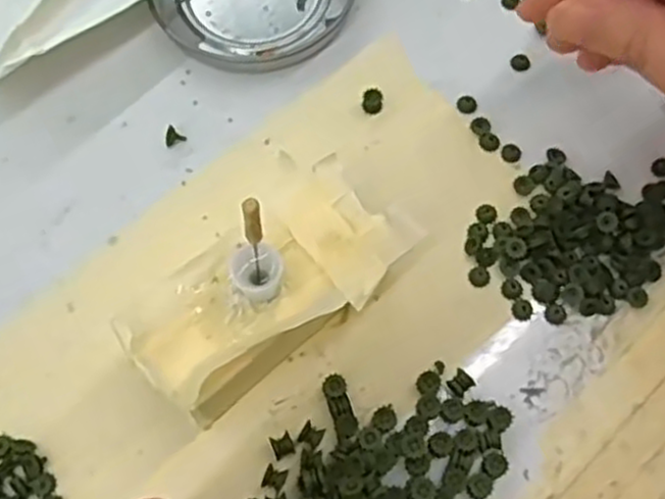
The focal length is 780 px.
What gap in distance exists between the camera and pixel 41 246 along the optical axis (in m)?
0.266

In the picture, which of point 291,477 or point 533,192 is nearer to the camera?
point 291,477

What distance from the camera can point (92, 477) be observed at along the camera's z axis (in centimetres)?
24.4

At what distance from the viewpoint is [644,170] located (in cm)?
27.4

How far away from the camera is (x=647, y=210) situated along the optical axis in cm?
26.6

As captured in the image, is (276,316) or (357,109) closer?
(276,316)

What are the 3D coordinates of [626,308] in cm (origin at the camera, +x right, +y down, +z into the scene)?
(9.9, 2.0, 26.0)

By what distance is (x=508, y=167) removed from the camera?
0.907ft

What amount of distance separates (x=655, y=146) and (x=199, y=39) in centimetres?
17.3

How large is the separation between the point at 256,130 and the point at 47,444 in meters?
0.127

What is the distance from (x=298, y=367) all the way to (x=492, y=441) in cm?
6.5

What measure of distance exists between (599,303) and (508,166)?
0.058 meters

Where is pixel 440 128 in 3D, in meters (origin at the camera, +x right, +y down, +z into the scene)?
(0.039, -0.044, 0.282)

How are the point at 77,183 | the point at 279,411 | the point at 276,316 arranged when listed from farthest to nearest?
the point at 77,183 > the point at 279,411 > the point at 276,316

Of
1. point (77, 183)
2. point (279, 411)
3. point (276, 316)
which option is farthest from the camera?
point (77, 183)

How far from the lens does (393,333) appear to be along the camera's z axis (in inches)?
10.14

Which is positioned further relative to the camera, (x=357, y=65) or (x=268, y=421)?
(x=357, y=65)

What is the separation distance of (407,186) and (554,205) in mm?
51

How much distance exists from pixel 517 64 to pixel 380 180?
2.77 inches

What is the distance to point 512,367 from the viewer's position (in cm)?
25.4

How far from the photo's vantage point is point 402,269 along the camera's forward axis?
265 mm

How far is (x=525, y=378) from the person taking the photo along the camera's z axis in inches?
9.94

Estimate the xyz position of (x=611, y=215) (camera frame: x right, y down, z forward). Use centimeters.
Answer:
(9.5, -1.1, 26.3)
